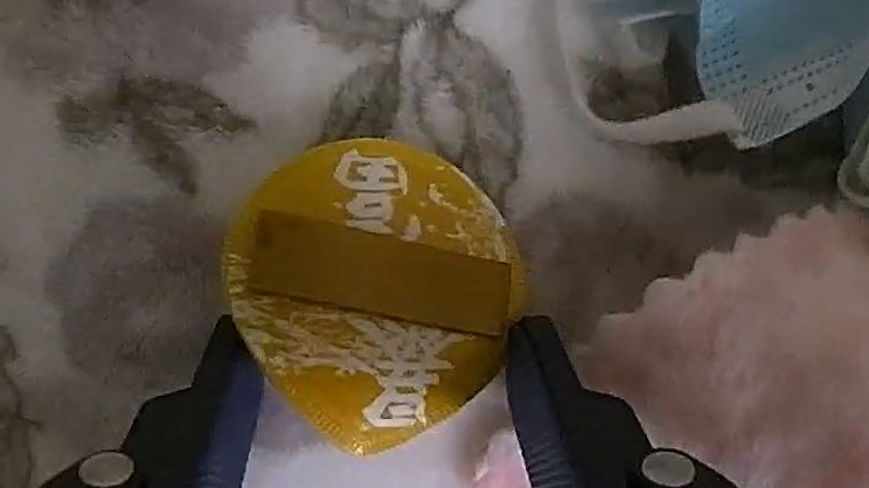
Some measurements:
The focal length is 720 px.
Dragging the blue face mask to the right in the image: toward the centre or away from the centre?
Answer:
Away from the centre.
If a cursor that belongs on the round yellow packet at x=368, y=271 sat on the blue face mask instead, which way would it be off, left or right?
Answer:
Right.
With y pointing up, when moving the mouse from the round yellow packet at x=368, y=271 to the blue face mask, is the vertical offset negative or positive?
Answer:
Positive.
